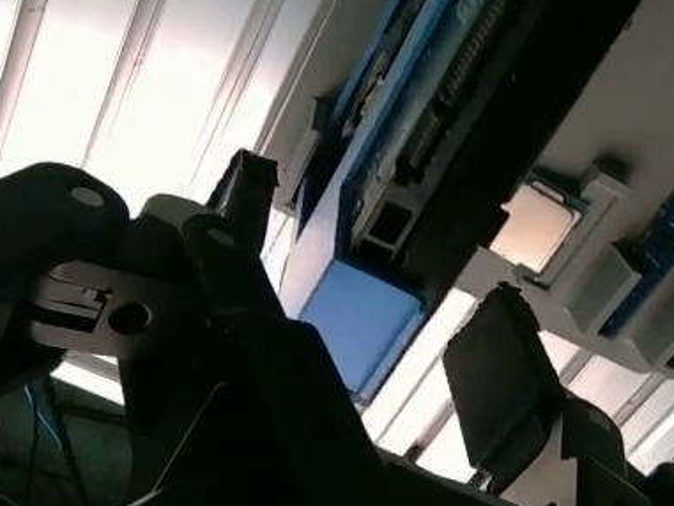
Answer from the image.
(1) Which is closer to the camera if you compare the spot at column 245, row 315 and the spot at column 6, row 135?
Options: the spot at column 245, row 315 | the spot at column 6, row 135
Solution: the spot at column 245, row 315
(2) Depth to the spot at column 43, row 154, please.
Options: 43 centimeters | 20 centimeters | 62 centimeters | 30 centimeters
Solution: 30 centimeters
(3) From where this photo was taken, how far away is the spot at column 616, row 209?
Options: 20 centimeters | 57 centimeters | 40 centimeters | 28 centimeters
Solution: 28 centimeters
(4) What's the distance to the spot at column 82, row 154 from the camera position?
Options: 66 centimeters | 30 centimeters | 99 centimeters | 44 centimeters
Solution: 30 centimeters
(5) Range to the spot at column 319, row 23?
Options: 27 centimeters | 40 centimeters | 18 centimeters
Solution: 27 centimeters
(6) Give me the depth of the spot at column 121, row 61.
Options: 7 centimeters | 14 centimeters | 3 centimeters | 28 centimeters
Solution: 28 centimeters
